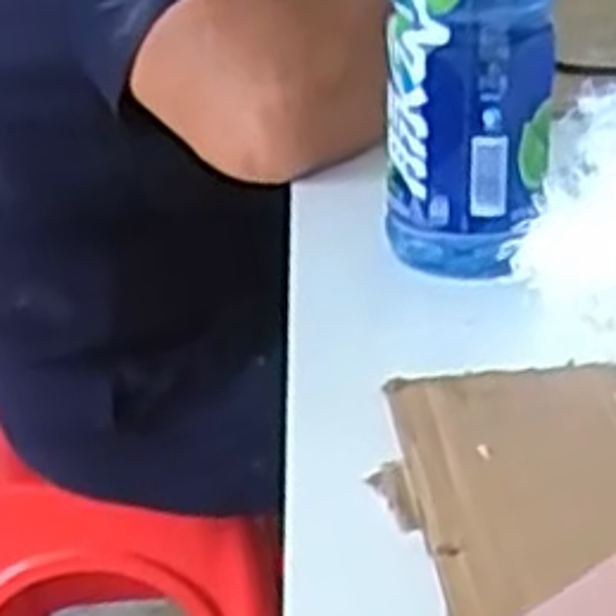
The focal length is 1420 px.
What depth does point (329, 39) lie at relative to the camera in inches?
29.62

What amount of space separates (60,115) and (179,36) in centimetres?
15.0

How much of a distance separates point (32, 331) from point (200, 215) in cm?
17.2

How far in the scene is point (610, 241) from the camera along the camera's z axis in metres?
0.554

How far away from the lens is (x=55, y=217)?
0.945 m

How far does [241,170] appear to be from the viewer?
2.530 feet

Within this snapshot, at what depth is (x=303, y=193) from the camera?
75.8 centimetres

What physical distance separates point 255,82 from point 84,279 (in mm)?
271

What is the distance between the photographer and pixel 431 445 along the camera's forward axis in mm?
494

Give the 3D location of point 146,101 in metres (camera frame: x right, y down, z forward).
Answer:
(-0.093, -0.119, 0.831)

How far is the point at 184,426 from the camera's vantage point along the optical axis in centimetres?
100.6

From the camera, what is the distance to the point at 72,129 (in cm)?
90.3

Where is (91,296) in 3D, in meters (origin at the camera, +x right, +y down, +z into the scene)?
(-0.148, -0.008, 0.979)

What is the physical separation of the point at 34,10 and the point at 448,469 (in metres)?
0.537

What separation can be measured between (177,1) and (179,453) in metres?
0.352

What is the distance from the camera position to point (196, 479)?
3.310ft

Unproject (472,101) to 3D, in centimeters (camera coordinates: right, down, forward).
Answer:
(6.8, -8.6, 59.5)
